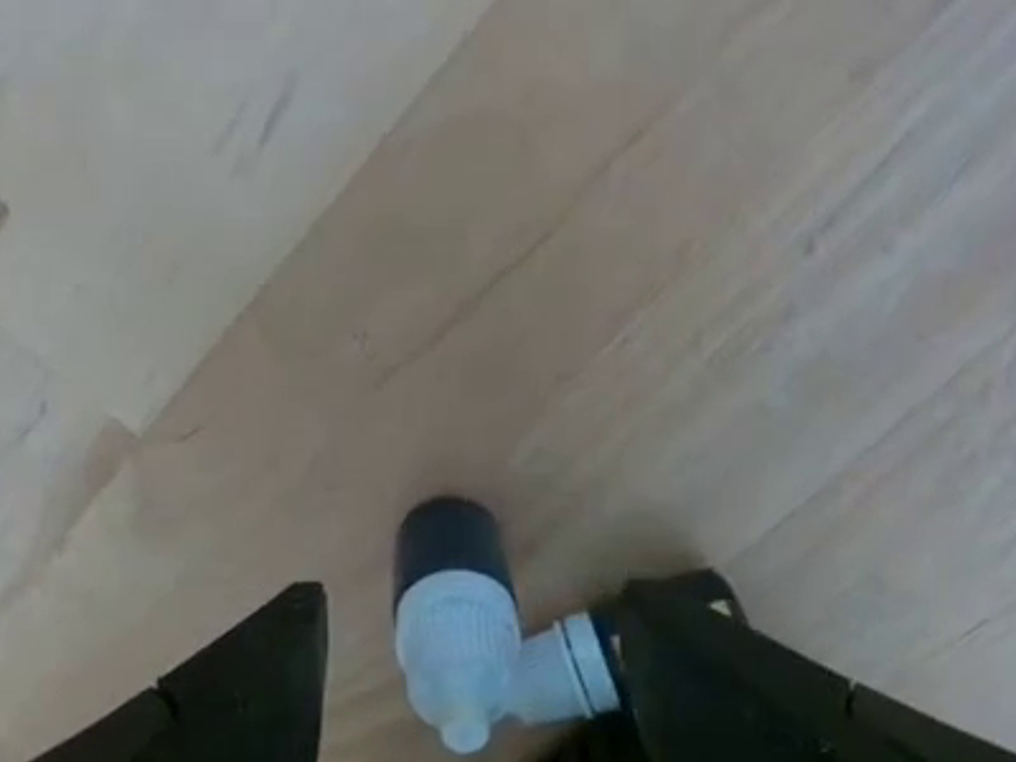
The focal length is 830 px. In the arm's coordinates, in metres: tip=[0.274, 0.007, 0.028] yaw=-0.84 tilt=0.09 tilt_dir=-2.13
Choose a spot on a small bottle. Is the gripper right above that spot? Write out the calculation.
Small bottle: pixel (453, 610)
Where the gripper would land: (469, 608)
Gap right in the picture ≈ -0.001 m
Gap up in the picture ≈ 0.000 m
Picture right, in the arm's axes = (cos(yaw), sin(yaw)) = (cos(-0.84), sin(-0.84)) = (0.667, -0.745)
Picture up, in the arm's axes = (-sin(yaw), cos(yaw)) = (0.745, 0.667)
Move = gap right × picture right + gap up × picture up = -0.001 × (0.667, -0.745) + 0.000 × (0.745, 0.667) = (-0.001, 0.001) m
New position = tip + move = (0.274, 0.007) + (-0.001, 0.001) = (0.273, 0.008) m
Distance to move = √((-0.001)² + 0.001²) = 0.001 m
Lined up (within 0.02 m)? 0.001 < 0.02, so yes
